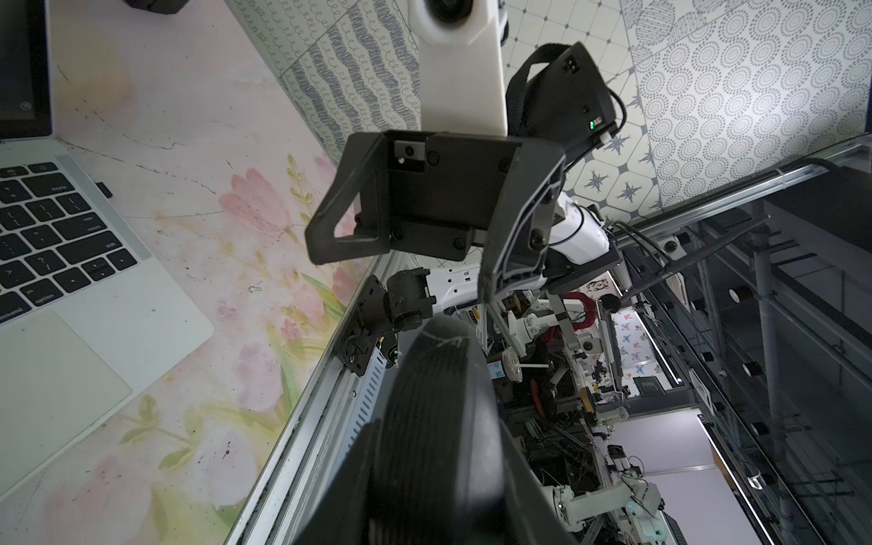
**If a hook dragged the keyboard at (68, 265) horizontally until it lined up with the picture's centre, would it move right or left?**
Right

**If this image were projected onto a see-through screen, is the laptop at (101, 322) on the right or left for viewers on the projector's side?**
Left

